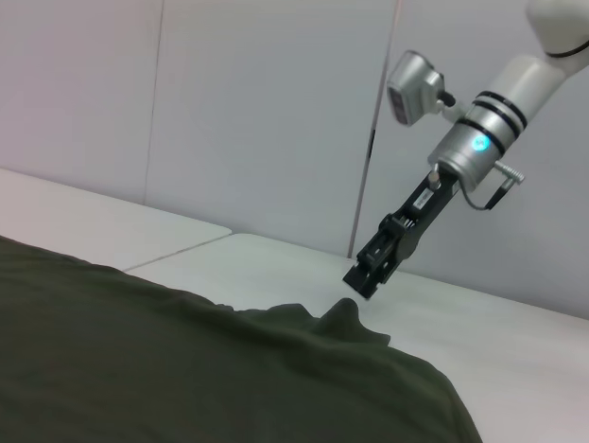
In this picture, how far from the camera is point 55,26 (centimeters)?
92.3 cm

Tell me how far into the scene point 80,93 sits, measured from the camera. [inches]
36.5 in

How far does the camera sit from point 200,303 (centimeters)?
54.3 cm

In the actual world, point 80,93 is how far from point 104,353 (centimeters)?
60.5 cm

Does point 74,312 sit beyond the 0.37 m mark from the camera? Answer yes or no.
yes

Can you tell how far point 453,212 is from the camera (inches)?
30.2 in

